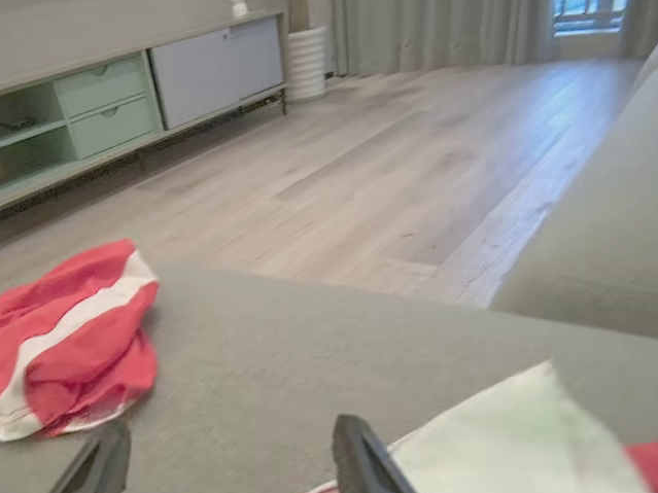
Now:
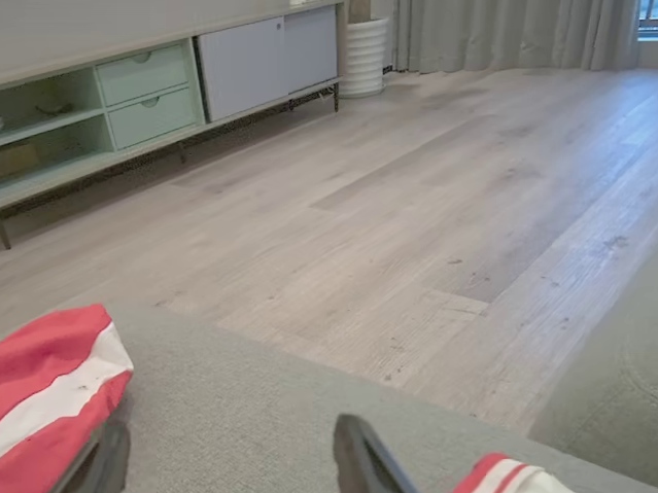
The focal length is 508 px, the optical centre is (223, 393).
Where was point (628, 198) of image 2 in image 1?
[554, 170]
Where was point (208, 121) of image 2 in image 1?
[166, 129]
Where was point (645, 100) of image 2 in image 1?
[565, 87]
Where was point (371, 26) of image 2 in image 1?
[310, 34]
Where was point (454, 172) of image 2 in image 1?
[399, 160]
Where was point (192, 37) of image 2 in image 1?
[145, 50]
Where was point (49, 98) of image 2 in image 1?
[11, 113]
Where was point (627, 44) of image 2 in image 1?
[546, 39]
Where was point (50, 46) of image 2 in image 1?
[10, 64]
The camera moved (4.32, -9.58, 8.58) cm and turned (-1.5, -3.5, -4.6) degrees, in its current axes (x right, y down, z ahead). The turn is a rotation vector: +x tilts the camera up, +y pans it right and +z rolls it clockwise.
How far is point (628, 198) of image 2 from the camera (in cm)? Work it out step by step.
Match in image 1: (554, 170)
Lens distortion: too large to triangulate
Depth by eye ≈ 133.6 cm
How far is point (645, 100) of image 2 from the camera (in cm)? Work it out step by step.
Match in image 1: (565, 87)
Lens distortion: too large to triangulate
Depth by eye ≈ 202.9 cm
